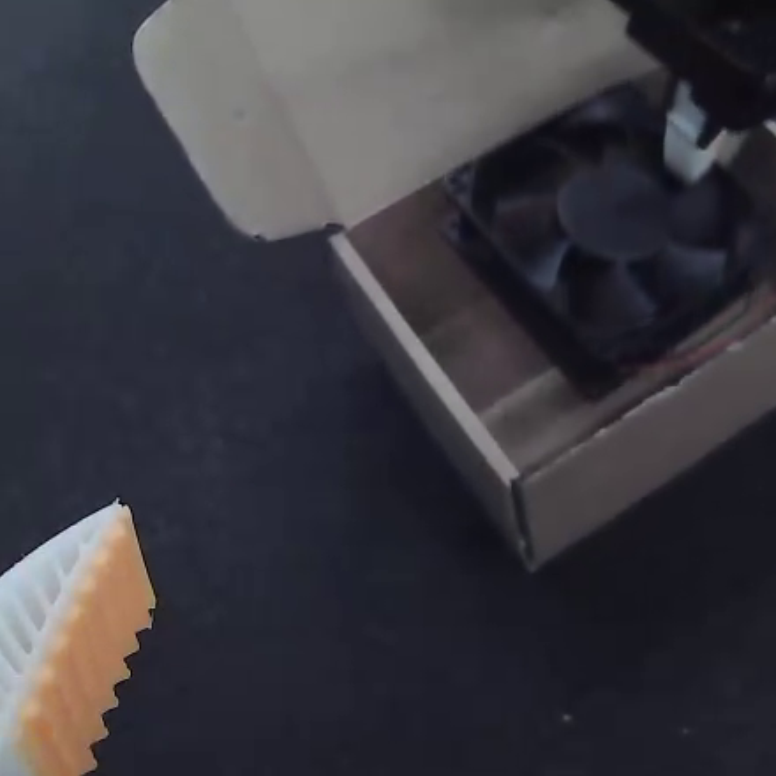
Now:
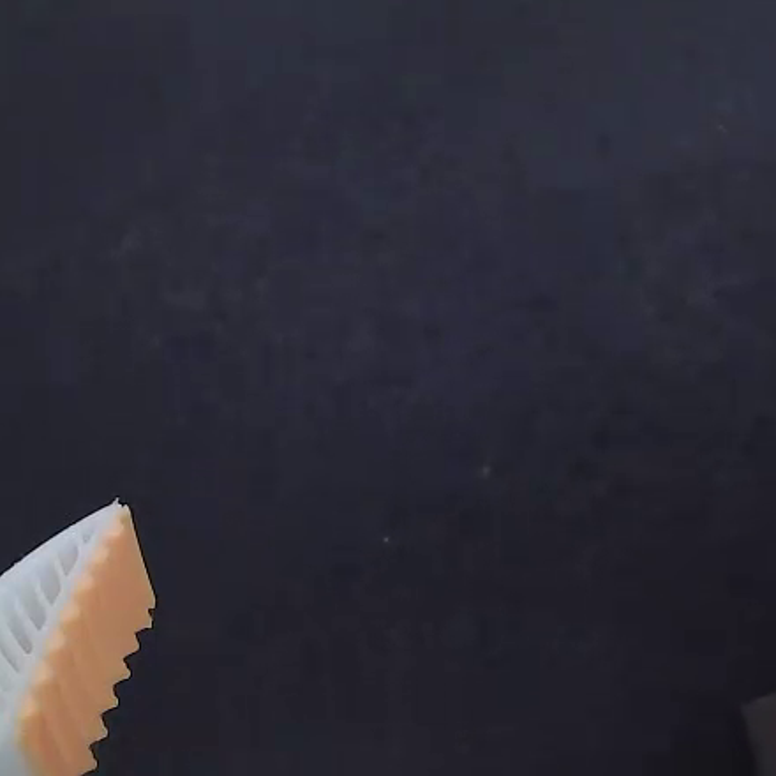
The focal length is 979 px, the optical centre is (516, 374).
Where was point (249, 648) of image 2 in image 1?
[90, 441]
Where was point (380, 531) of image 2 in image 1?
[146, 349]
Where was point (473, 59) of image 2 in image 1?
[145, 101]
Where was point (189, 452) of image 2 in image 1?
[36, 359]
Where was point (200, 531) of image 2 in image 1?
[51, 395]
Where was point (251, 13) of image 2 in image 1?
[15, 131]
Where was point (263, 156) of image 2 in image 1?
[41, 199]
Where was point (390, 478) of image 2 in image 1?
[145, 321]
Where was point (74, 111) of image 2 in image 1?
out of view
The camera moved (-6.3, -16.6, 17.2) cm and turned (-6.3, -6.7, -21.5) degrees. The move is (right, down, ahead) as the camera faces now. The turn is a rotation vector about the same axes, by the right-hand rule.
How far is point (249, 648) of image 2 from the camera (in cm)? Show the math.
Match in image 1: (90, 441)
Lens distortion: too large to triangulate
Depth ≈ 27.6 cm
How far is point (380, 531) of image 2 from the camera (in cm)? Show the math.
Match in image 1: (146, 349)
Lens distortion: too large to triangulate
Depth ≈ 29.1 cm
